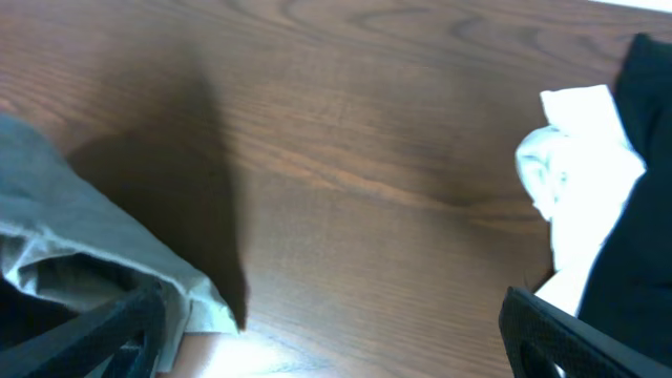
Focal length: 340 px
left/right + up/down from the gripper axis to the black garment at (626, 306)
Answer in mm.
Go 267 millimeters to the right and 155 millimeters down.

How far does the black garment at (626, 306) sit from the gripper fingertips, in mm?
The black garment at (626, 306) is 350 millimeters away.

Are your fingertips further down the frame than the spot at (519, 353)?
No.

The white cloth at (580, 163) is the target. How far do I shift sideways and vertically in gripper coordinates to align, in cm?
To center the white cloth at (580, 163) on the tool axis, the gripper moves 27.0 centimeters to the right and 5.9 centimeters down.

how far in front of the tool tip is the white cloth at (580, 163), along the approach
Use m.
0.278 meters.

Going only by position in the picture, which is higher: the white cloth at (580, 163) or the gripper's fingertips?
In the picture, the white cloth at (580, 163) appears higher than the gripper's fingertips.

